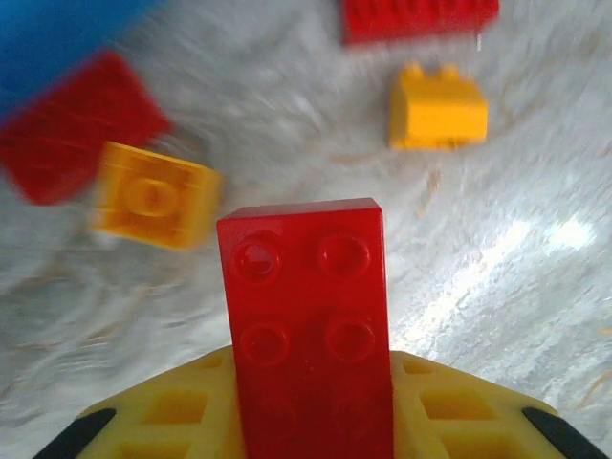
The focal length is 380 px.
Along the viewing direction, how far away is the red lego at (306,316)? 6.9 cm
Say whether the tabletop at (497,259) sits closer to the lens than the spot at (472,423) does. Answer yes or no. no
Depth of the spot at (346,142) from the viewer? 17.4 cm
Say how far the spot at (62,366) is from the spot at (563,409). 24.7 cm
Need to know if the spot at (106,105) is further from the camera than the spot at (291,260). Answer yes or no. yes
